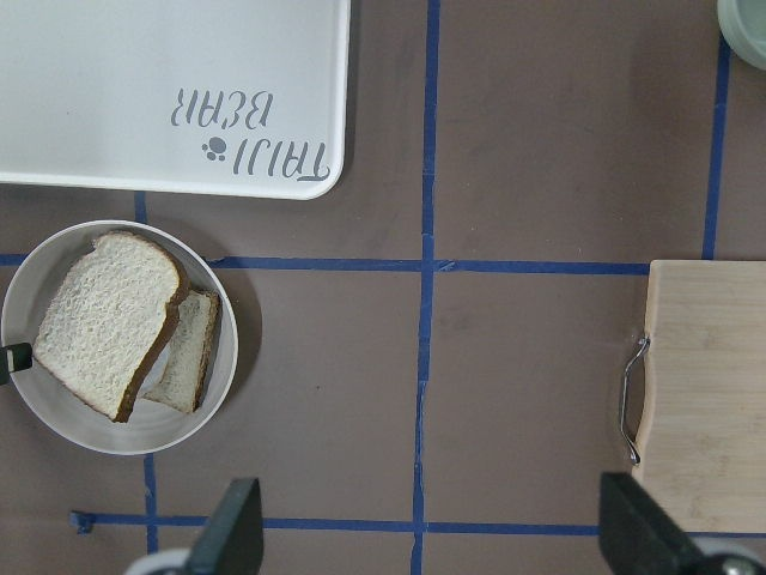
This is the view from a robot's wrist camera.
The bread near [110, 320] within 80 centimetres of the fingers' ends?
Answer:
Yes.
